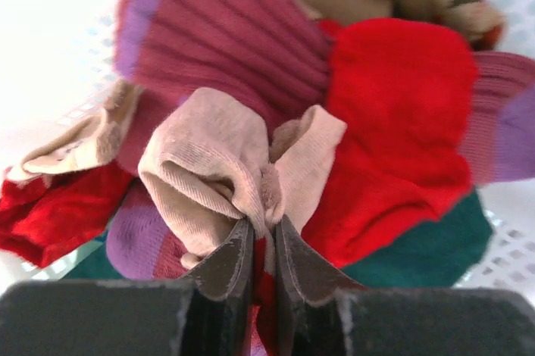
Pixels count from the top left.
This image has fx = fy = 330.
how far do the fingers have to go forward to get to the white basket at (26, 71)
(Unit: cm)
7.5
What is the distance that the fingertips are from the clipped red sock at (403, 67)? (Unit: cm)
10.0
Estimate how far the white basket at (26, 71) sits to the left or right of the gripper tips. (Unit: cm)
left: 12.9
